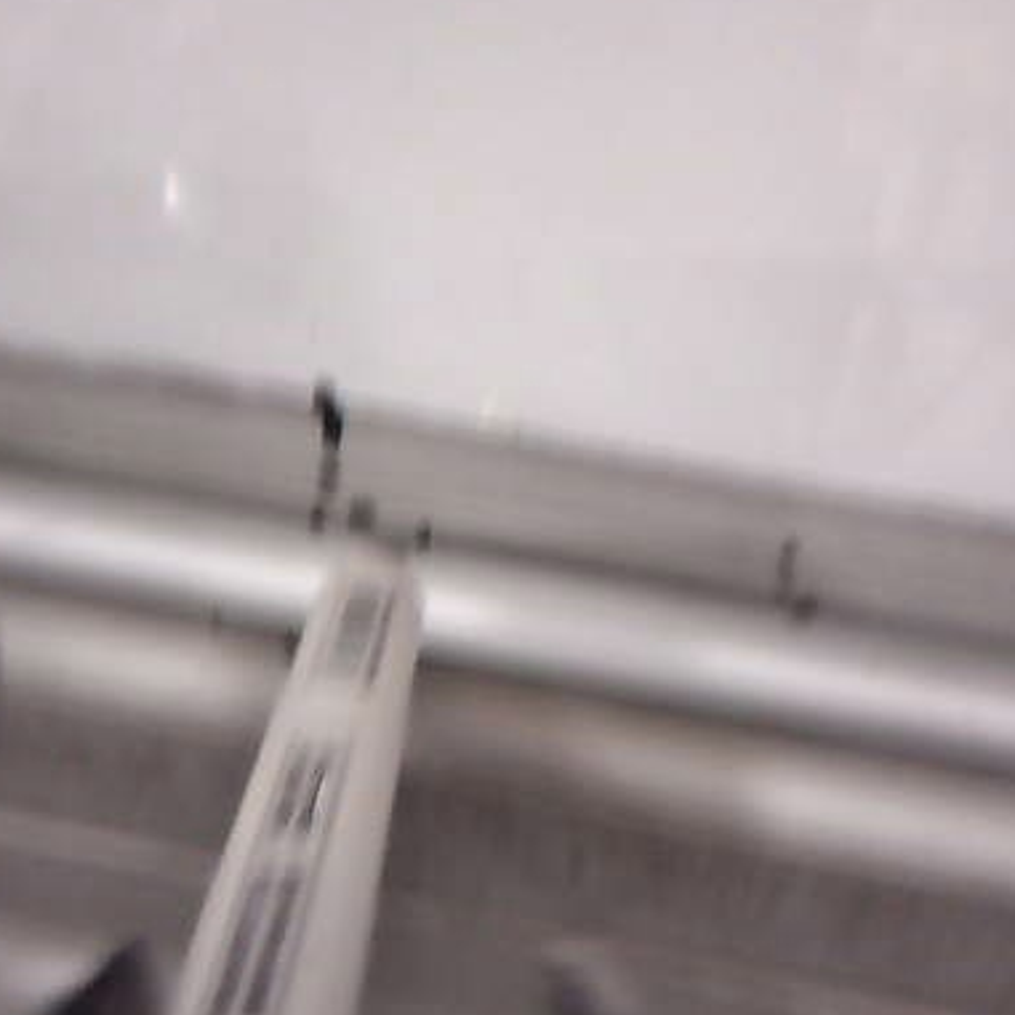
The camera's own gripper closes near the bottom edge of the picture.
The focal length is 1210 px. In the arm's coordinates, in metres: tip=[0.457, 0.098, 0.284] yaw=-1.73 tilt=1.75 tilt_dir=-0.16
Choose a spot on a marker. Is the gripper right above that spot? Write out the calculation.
Marker: pixel (305, 864)
Going straight down, the gripper lands at: (336, 981)
Gap right in the image ≈ -0.004 m
Gap up in the image ≈ 0.014 m
Image right, in the arm's axes = (cos(yaw), sin(yaw)) = (cos(-1.73), sin(-1.73)) = (-0.159, -0.987)
Image up, in the arm's axes = (-sin(yaw), cos(yaw)) = (0.987, -0.159)
Move = gap right × image right + gap up × image up = -0.004 × (-0.159, -0.987) + 0.014 × (0.987, -0.159) = (0.014, 0.002) m
Target = tip + move = (0.457, 0.098) + (0.014, 0.002) = (0.471, 0.100) m
Distance to move = √(0.014² + 0.002²) = 0.014 m
Lined up (within 0.02 m)? 0.014 < 0.02, so yes
